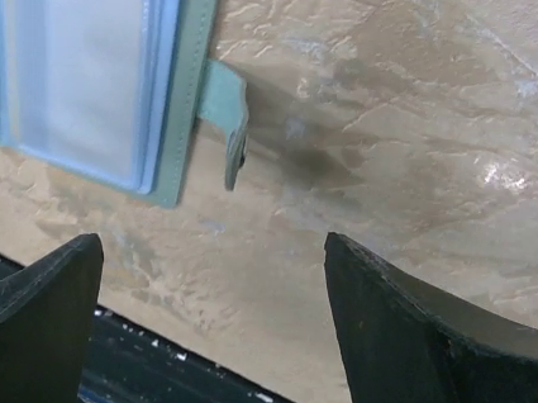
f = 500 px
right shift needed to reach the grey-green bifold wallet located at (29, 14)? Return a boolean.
False

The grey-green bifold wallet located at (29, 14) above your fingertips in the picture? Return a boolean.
True

